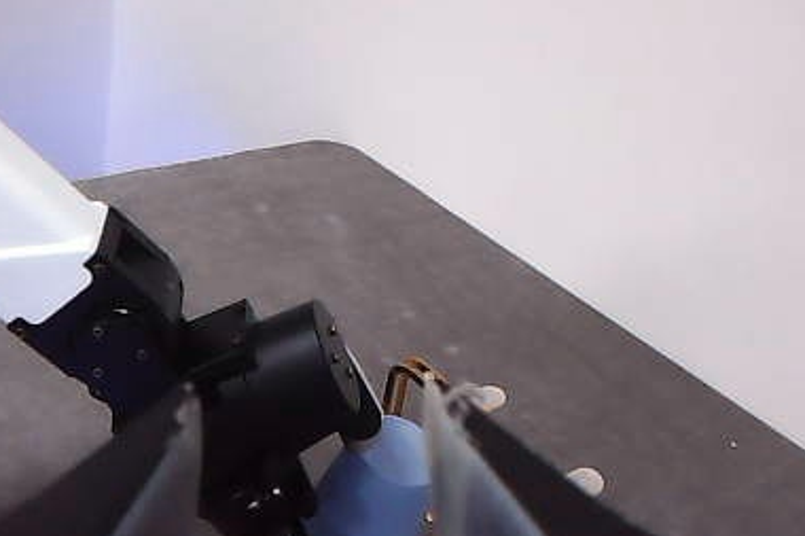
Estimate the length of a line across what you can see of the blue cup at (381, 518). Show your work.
Actual span ≈ 5.7 cm
Endpoints: (319, 498), (419, 531)
Span in the image = sqrt((419 - 319)^2 + (531 - 498)^2) = 105 px
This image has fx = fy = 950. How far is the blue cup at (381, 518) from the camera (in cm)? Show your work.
Depth = focal length * actual span / span in the image = 950 * 5.7 / 105 = 51.6 cm
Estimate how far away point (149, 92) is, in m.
1.551
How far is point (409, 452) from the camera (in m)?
0.509
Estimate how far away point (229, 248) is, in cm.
96.7
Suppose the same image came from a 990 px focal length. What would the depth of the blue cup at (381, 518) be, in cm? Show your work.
Depth = focal length * actual span / span in the image = 990 * 5.7 / 105 = 53.7 cm
